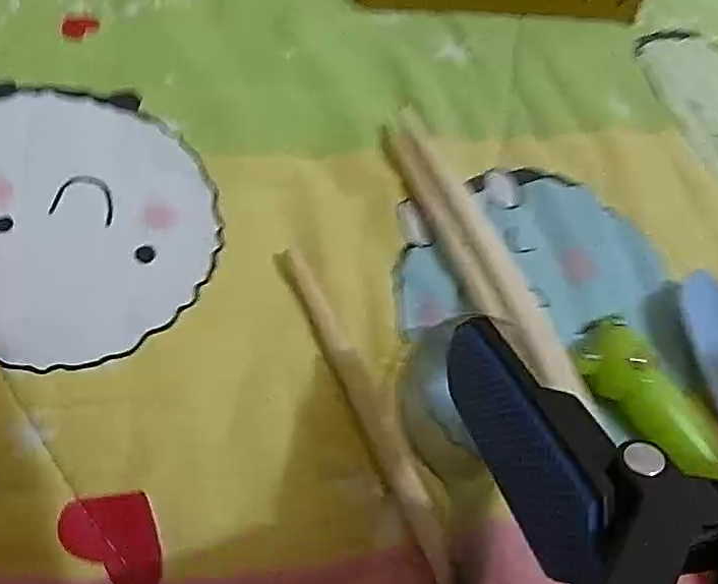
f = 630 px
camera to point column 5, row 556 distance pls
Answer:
109 millimeters
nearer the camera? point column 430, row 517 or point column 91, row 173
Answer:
Point column 430, row 517
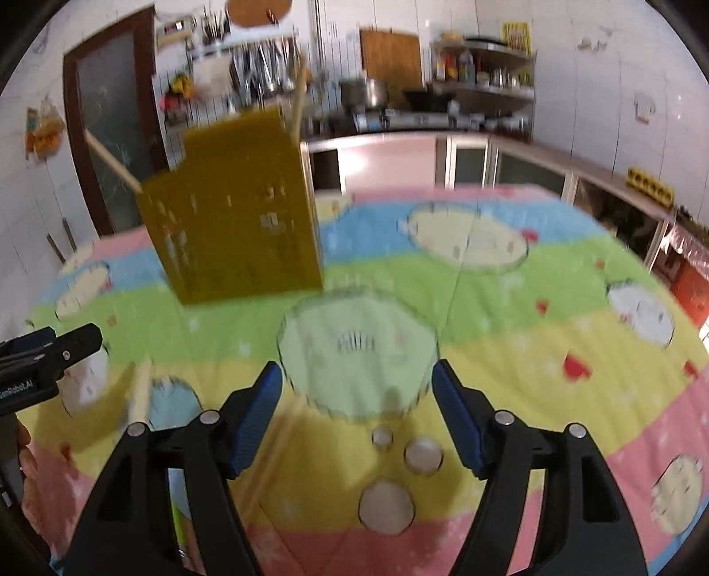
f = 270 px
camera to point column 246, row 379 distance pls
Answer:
171 millimeters
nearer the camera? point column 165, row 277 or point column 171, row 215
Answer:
Point column 171, row 215
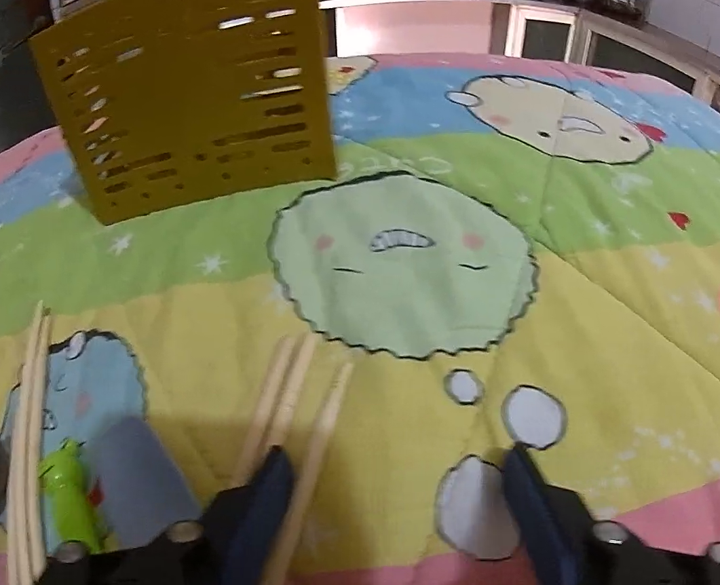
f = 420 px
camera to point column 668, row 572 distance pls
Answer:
51 millimeters
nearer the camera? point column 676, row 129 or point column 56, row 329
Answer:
Point column 56, row 329
